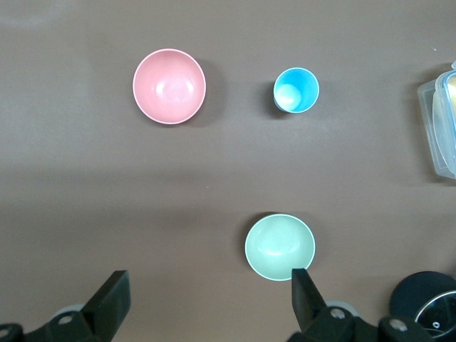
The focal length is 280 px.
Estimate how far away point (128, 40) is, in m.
0.541
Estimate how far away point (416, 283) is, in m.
0.551
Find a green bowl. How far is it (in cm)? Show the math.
Pixel: (279, 246)
Edge pixels: (250, 265), (309, 227)
Span in the image = √((309 − 250)² + (265 − 227)²) = 70 px
Actual span ≈ 13.8 cm
Depth = focal length × actual span / span in the image = 280 × 13.8 / 70 = 55.2 cm
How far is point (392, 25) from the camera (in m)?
0.518
